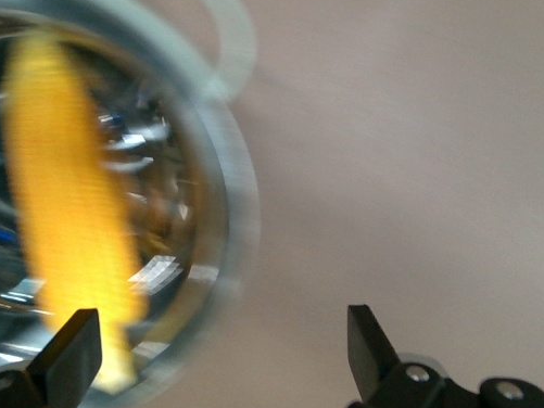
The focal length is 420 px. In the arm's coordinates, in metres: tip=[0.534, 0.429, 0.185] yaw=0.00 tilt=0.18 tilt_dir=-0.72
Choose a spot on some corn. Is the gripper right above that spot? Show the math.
Corn: pixel (80, 250)
Going straight down, the gripper lands at: (207, 181)
Gap right in the picture ~ -0.084 m
Gap up in the picture ~ -0.021 m
Picture right, in the arm's axes = (cos(yaw), sin(yaw)) = (cos(0.00), sin(0.00)) = (1.000, 0.000)
Picture up, in the arm's axes = (-sin(yaw), cos(yaw)) = (0.000, 1.000)
Move = gap right * picture right + gap up * picture up = -0.084 * (1.000, 0.000) + (-0.021) * (0.000, 1.000) = (-0.084, -0.021) m
Goal = tip + move = (0.534, 0.429) + (-0.084, -0.021) = (0.450, 0.408) m
Distance to move = sqrt((-0.084)**2 + (-0.021)**2) = 0.087 m
Lined up (within 0.02 m)? 0.087 >= 0.02, so no
